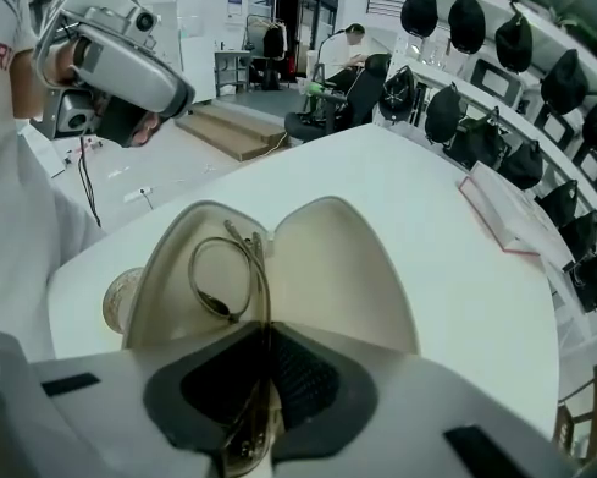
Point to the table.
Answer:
(465, 265)

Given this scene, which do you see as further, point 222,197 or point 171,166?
point 171,166

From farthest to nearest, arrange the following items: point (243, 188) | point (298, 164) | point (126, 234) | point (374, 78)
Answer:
point (374, 78)
point (298, 164)
point (243, 188)
point (126, 234)

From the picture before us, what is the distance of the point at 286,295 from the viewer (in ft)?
0.473

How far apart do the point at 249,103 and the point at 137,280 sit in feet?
9.626

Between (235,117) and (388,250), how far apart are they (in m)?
2.411

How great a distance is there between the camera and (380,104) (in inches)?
28.15

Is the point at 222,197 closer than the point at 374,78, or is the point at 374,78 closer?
the point at 222,197

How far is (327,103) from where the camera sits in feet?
3.377

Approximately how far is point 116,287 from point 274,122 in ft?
7.527

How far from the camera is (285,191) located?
0.227 m

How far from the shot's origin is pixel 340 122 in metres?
1.181

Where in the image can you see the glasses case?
(349, 278)

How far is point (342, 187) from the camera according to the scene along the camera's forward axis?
25.5cm

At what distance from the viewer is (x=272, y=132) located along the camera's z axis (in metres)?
1.729

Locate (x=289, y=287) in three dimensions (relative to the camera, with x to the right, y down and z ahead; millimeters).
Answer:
(-6, 40, 147)

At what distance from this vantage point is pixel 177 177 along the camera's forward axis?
135.1 centimetres

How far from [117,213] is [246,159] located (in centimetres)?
124.2

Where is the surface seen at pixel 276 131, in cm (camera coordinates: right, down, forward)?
(-20.9, -114.2, 176.4)
